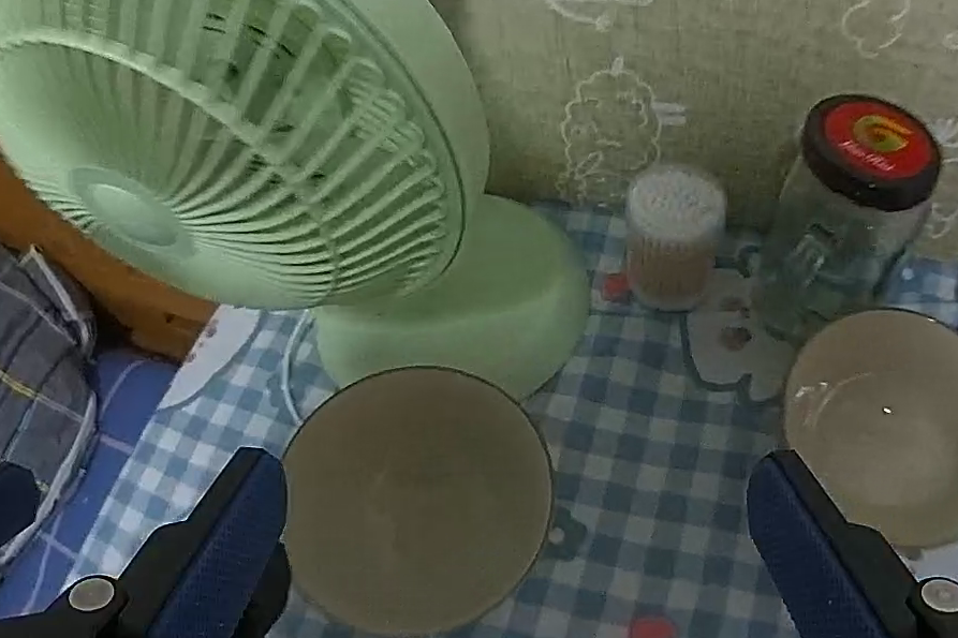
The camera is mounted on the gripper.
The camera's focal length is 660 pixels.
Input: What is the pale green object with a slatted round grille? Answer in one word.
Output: Fan
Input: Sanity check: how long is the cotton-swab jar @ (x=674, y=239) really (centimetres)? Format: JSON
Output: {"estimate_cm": 8.8}
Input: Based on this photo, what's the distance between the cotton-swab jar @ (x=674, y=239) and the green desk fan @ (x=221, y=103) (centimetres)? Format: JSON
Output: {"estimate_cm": 25.7}
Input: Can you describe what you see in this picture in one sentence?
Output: A green fan, two bowls, a small container of white-tipped sticks and a lidded glass jar sit on a blue-and-white checked cloth, with gripper fingers at the lower edges.
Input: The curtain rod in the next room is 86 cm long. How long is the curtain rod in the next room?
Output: 86 cm
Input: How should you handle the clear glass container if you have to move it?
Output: Grip its body firmly but gently
